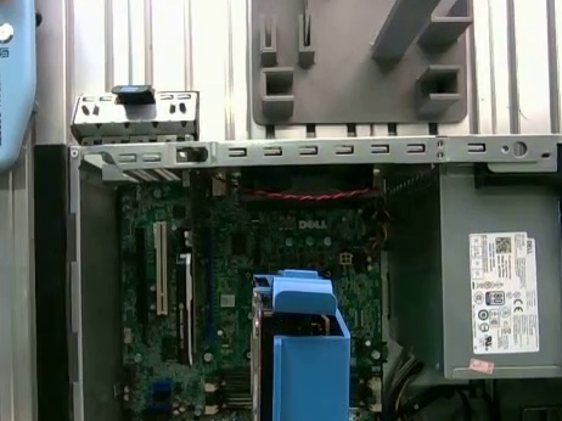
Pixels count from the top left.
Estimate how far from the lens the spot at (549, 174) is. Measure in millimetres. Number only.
306
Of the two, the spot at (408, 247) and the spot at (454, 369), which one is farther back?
spot at (408, 247)
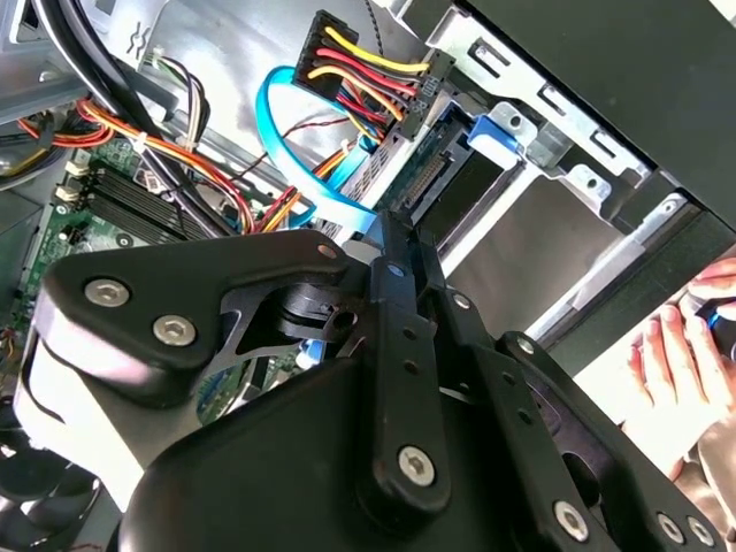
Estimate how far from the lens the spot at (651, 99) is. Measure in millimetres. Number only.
126
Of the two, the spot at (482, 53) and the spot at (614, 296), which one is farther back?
spot at (614, 296)
